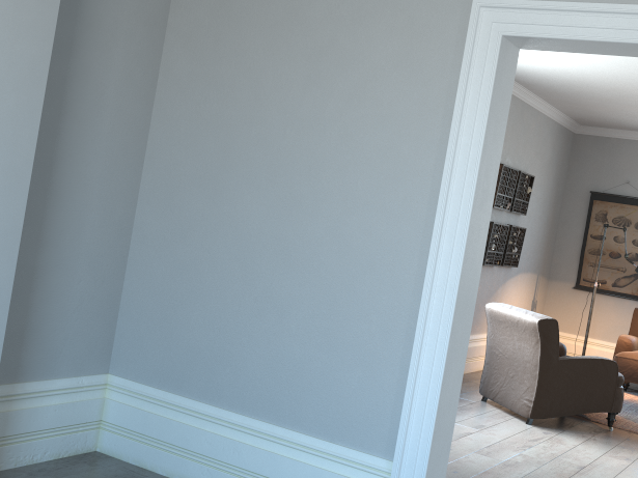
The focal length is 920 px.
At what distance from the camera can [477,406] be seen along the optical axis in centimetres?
700

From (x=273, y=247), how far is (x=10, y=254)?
1.09 meters

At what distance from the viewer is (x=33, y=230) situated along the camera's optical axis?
12.7 ft

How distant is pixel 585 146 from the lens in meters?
10.5

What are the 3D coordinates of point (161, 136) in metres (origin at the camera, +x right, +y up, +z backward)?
(-0.74, 0.48, -4.32)

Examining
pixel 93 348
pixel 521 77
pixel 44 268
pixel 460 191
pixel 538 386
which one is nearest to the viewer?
pixel 460 191

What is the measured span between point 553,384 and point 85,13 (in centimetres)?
432

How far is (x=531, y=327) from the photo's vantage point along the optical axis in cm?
663

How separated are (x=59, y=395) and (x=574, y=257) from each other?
24.9ft

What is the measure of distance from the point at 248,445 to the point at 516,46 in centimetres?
200

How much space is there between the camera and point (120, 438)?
428 centimetres

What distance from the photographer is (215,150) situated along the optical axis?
4.16m

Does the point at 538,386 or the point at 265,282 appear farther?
the point at 538,386

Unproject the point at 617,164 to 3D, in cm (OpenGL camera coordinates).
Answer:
(339, 85, -1032)

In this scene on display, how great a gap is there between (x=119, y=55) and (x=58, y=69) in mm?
363

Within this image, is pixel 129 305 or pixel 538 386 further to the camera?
pixel 538 386

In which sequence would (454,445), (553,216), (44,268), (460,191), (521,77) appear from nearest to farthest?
1. (460,191)
2. (44,268)
3. (454,445)
4. (521,77)
5. (553,216)

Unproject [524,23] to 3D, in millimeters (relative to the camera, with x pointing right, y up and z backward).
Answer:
(779, 818, -3453)

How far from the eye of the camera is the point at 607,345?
403 inches

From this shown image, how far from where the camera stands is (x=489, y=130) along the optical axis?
3.55 metres

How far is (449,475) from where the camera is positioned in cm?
492

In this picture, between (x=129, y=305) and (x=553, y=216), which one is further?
(x=553, y=216)

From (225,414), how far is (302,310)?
591mm
